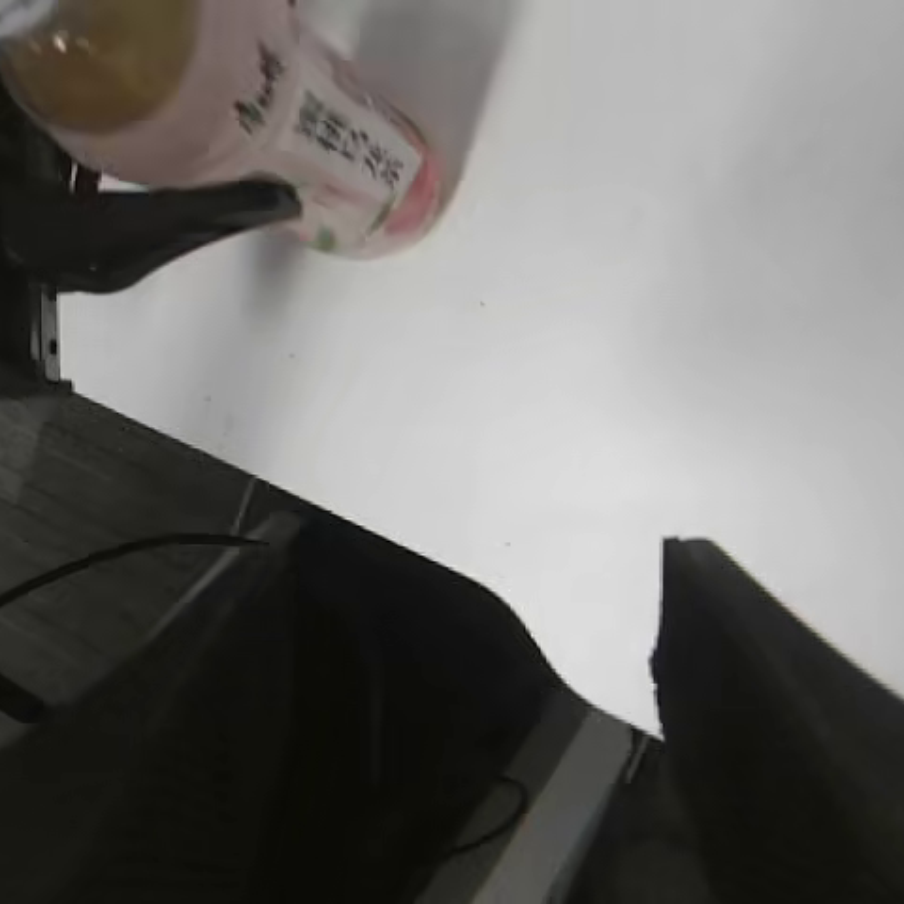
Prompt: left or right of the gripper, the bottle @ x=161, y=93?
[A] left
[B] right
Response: [A]

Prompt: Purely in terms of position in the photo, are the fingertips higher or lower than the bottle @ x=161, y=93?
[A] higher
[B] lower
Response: [B]

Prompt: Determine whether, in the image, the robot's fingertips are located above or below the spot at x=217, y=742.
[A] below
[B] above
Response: [B]

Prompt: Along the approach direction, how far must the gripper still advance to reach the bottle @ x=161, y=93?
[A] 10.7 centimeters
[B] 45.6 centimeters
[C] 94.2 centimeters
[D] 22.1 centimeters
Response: [A]

